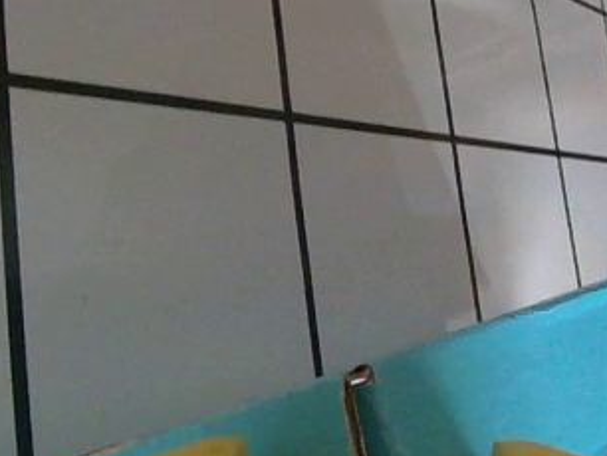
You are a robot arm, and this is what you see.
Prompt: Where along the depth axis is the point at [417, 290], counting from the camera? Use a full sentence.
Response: The point at [417, 290] sits 305 millimeters from the camera.

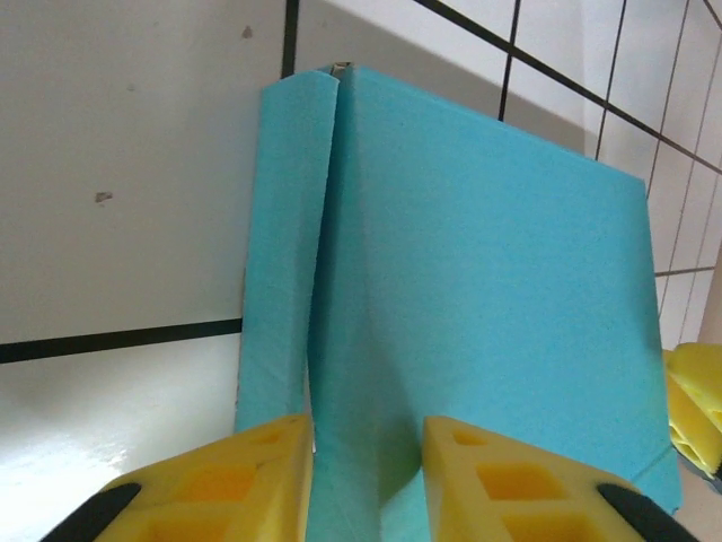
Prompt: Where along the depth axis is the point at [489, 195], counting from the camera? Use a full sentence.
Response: The point at [489, 195] sits 128 millimeters from the camera.

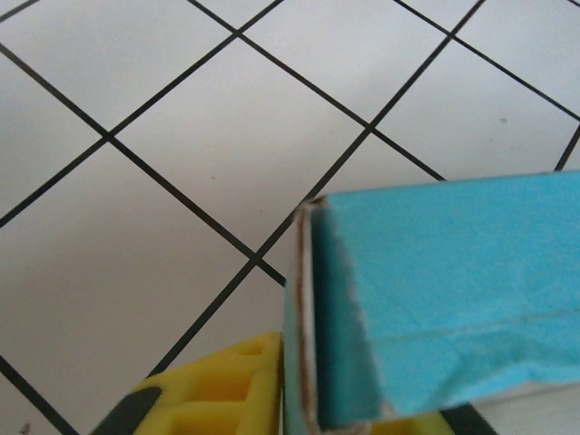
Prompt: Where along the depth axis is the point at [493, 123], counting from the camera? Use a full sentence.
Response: The point at [493, 123] sits 215 millimeters from the camera.

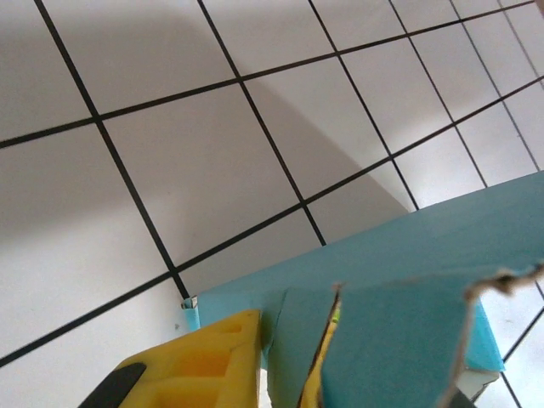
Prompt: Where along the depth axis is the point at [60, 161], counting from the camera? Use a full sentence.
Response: The point at [60, 161] sits 183 millimeters from the camera.

